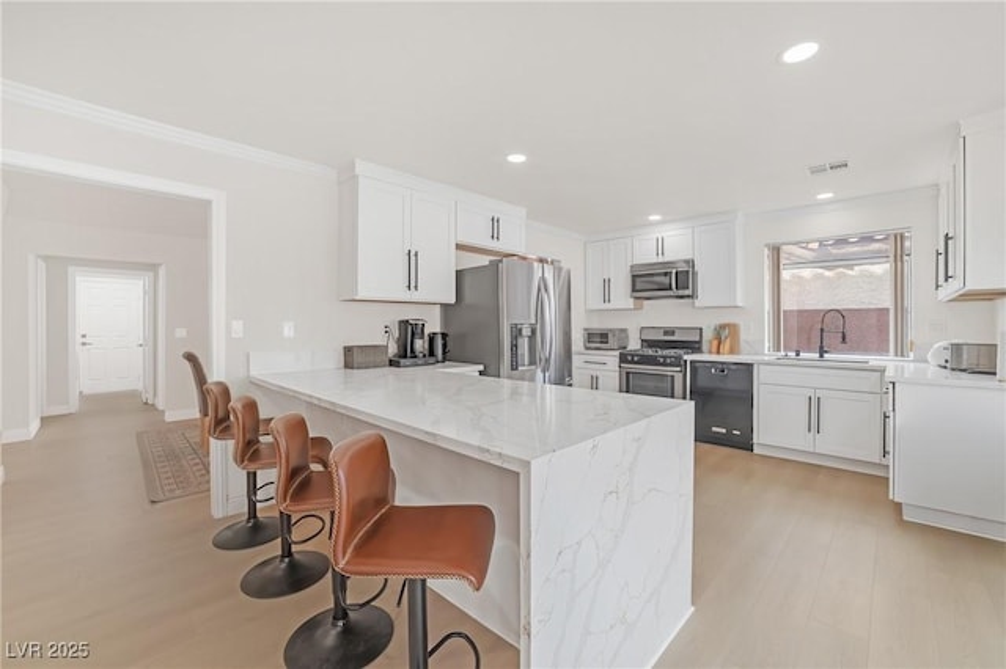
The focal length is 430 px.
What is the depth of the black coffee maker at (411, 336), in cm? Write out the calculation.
Edges: (411, 318), (411, 358)
Real size ~ 33.3 cm
Size in the image = 358 - 318 = 40 px
Distance from the camera = focal length * real size / size in the image = 430 * 33.3 / 40 = 358.0 cm
